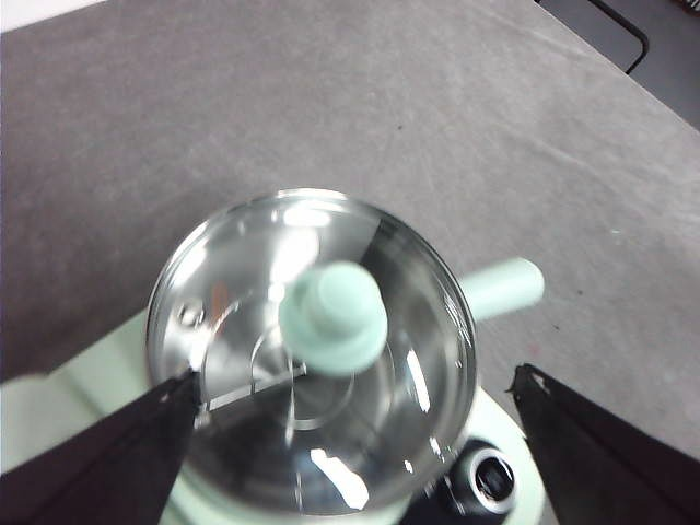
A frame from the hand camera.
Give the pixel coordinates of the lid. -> x=312, y=350
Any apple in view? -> nope
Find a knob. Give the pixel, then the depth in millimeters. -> x=330, y=317, 199 millimetres
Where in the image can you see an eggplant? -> I can't answer that: there isn't an eggplant in the photo.
